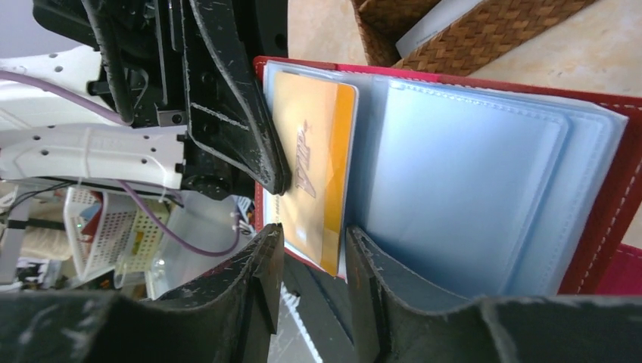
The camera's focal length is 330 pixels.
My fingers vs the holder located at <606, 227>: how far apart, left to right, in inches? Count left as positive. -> -3.4
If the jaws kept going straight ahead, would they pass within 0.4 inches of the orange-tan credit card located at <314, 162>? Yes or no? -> no
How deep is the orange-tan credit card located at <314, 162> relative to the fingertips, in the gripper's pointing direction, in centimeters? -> 1.8
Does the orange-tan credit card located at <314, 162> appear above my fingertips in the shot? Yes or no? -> yes
